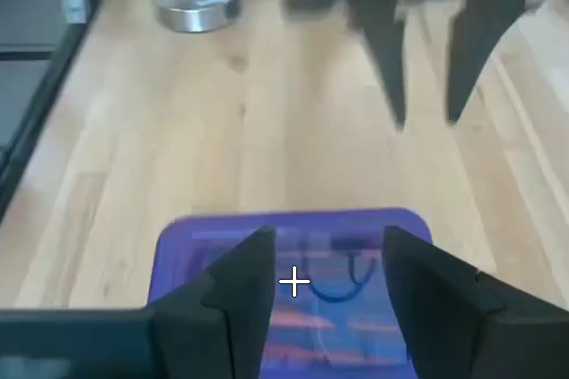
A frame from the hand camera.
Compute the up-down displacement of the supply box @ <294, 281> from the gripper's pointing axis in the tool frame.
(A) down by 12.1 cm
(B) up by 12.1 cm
(A)
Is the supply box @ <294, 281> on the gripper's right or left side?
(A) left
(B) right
(A)
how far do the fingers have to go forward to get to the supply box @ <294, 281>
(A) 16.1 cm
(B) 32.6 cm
(A)
